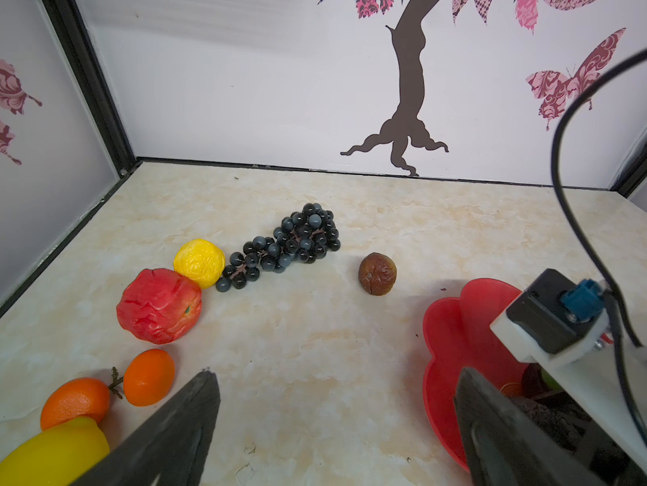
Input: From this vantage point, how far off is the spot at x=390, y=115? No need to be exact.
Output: 56 centimetres.
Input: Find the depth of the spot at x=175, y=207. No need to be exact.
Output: 46 centimetres.
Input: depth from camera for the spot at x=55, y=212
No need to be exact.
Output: 43 centimetres.
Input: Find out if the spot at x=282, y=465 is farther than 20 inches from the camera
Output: No.
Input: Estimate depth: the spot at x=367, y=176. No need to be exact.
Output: 59 centimetres.
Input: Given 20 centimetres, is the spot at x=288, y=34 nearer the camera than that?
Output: No.
